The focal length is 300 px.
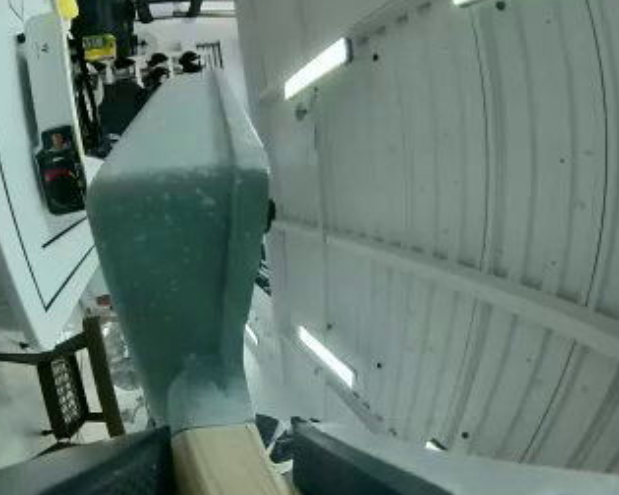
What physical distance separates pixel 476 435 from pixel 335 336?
2092mm

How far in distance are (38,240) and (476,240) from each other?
2.22 meters

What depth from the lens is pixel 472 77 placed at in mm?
1720

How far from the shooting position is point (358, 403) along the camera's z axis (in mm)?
3387

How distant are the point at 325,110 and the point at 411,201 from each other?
57.09 inches

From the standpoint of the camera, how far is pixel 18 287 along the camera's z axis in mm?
242

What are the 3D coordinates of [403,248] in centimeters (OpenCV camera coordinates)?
(79.4, 0.1, 256.2)

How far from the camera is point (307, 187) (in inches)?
149.38

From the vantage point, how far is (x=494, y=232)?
184.0cm

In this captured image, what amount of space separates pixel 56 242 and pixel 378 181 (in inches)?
102.93

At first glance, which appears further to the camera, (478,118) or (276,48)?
(276,48)

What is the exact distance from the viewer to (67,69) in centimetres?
32.3

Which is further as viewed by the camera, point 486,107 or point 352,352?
point 352,352

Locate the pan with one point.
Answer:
(175, 230)

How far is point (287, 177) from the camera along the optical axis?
4216 mm

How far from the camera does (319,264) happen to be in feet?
12.64

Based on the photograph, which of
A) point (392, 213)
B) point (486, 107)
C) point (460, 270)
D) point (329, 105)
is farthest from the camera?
point (329, 105)

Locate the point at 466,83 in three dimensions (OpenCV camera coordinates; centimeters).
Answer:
(101.5, -102.5, 177.0)
